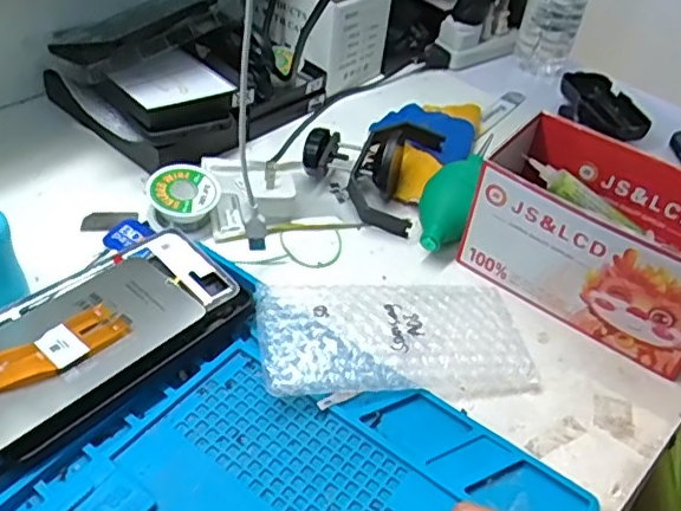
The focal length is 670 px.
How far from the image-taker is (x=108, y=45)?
545mm

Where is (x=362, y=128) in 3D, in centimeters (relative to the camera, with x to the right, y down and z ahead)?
(2.2, -12.6, 66.6)

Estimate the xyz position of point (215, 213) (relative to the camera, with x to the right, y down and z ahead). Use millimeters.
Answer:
(-100, -34, 536)

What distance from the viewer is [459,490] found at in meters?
0.37

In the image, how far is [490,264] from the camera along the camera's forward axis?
49.9 cm

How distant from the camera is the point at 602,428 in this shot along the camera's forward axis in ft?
1.36

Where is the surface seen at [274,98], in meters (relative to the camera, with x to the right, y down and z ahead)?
(-0.063, -0.151, 0.646)

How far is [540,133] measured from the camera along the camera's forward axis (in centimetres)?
52.0

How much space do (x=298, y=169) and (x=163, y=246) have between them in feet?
0.54

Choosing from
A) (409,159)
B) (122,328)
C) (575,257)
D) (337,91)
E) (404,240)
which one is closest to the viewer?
(122,328)

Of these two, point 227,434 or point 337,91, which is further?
point 337,91

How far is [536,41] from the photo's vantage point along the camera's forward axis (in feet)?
2.53

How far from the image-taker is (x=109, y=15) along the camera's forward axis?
0.66 m

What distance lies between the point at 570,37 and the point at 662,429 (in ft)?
1.77

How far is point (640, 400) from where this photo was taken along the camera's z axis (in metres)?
0.43

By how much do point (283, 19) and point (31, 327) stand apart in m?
0.42

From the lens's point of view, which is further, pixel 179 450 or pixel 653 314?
pixel 653 314

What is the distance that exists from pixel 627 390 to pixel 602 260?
0.09m

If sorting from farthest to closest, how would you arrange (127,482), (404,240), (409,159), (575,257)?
(409,159)
(404,240)
(575,257)
(127,482)

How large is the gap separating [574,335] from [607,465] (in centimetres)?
10.4

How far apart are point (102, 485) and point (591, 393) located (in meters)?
0.30

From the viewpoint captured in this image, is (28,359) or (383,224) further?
(383,224)

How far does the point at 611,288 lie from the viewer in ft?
1.43
